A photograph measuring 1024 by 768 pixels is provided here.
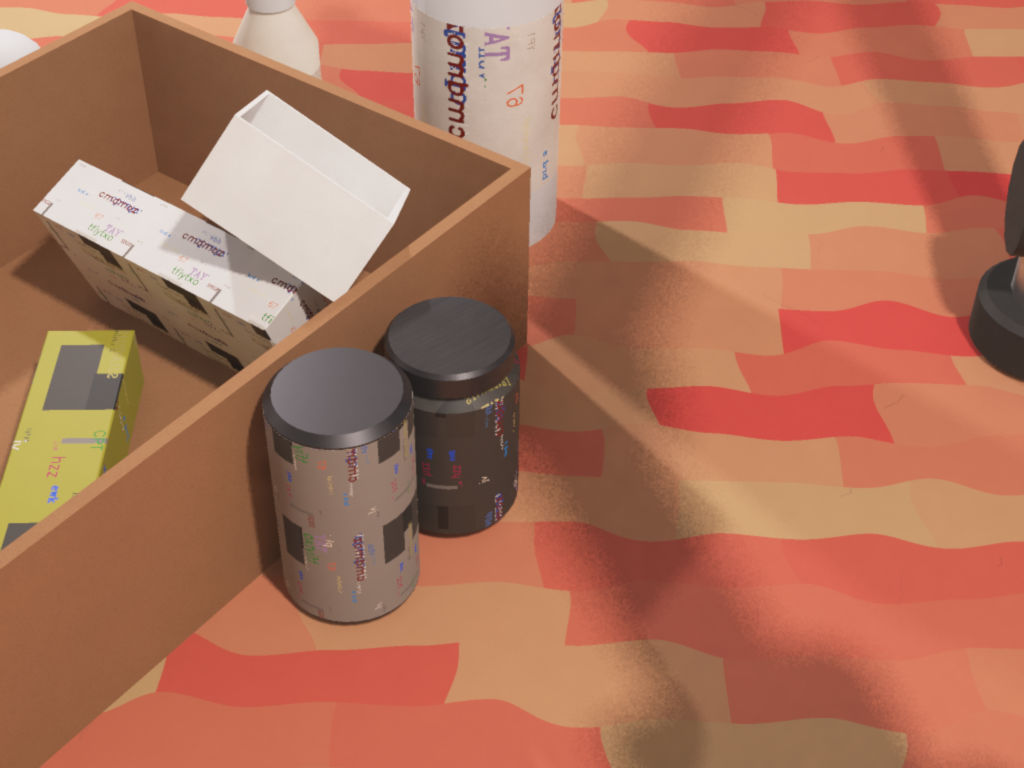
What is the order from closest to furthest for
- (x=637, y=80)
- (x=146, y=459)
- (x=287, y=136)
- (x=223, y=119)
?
(x=146, y=459), (x=287, y=136), (x=223, y=119), (x=637, y=80)

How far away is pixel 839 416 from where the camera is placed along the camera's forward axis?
0.858m

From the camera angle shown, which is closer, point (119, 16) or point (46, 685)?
point (46, 685)

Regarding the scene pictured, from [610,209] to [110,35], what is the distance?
1.068 ft

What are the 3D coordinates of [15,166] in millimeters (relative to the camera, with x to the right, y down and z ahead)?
(-292, -128, 923)

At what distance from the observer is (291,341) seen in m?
0.714

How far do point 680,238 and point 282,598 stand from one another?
36.7 centimetres

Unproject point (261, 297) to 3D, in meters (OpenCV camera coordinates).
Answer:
(-0.126, -0.043, 0.787)

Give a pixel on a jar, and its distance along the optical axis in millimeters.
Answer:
(460, 410), 728 millimeters

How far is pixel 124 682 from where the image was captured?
709 mm

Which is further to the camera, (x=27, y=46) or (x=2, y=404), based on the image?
(x=27, y=46)

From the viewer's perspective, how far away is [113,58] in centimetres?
95.2

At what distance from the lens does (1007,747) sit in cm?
69.6

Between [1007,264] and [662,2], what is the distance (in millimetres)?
417

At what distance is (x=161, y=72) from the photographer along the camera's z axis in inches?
37.94

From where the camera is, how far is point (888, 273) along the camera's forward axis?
0.956m

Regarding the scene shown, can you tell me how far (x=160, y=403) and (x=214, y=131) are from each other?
19.8 cm

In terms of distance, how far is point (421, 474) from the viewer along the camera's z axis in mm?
757

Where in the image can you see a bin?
(297, 195)
